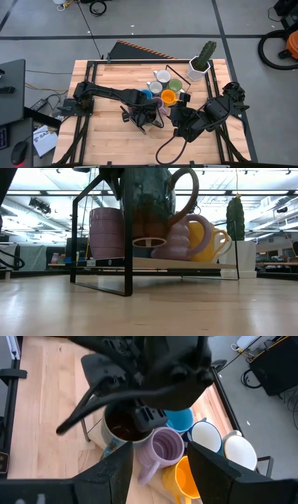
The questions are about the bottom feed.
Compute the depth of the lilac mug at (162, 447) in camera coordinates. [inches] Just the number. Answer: 15.4
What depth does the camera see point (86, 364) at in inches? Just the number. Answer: 7.9
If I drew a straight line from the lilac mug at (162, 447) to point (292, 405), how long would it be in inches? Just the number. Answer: 118.6
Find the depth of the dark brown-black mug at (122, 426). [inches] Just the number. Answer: 13.2
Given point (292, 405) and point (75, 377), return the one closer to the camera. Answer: point (75, 377)
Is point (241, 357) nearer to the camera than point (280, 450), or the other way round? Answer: point (280, 450)
